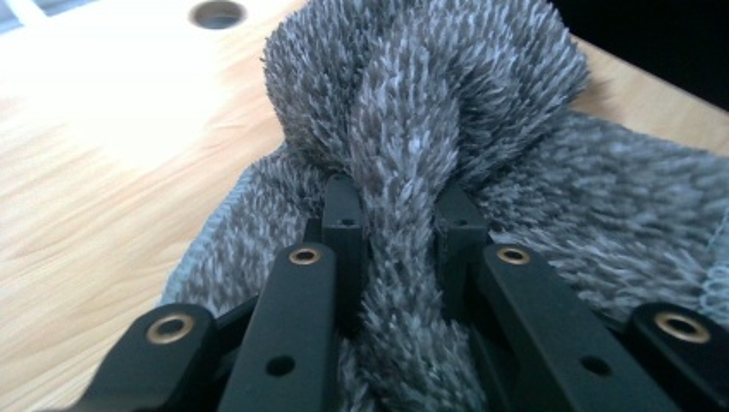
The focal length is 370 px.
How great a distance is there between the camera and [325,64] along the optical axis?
103 mm

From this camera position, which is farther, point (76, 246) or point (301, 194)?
point (76, 246)

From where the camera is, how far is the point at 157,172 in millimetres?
253

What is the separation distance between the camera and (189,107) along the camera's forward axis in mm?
289

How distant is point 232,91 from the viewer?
0.991ft

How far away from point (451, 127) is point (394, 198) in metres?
0.024

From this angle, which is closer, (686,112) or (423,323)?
(423,323)

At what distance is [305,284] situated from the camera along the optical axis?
0.068m

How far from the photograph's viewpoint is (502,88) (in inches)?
3.79

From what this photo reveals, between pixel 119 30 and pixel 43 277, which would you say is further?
pixel 119 30

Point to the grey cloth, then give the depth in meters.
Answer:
[404,121], 0.090 meters

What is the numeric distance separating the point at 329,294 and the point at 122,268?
0.661ft

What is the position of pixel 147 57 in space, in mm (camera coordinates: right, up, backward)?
(-186, 128, -317)

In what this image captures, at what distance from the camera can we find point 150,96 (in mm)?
292

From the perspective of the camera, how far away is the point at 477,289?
7.9 centimetres

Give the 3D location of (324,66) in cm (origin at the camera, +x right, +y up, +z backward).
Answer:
(-1.1, 3.9, -10.3)

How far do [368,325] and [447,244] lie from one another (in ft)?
0.081

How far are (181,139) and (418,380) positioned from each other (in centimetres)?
25.8
